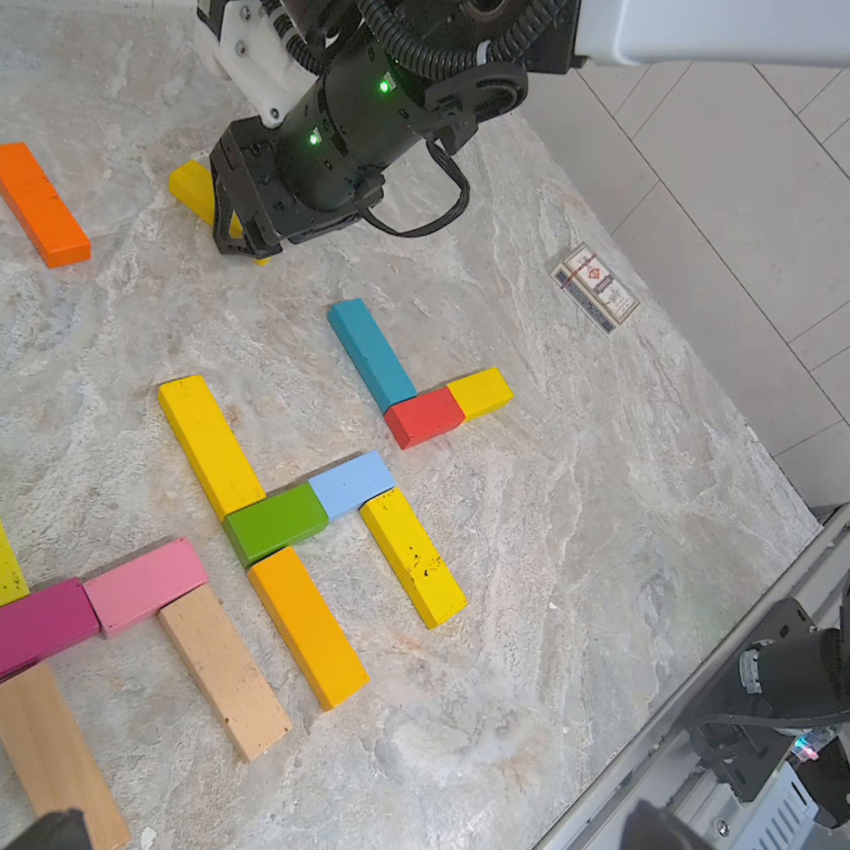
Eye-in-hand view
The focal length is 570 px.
The distance separating the green bar near (283, 519) from the fingertips is 267 mm.
The pink bar near (44, 622) lies roughly 243 mm from the fingertips.
The short yellow block near (392, 519) lies roughly 294 mm from the fingertips.
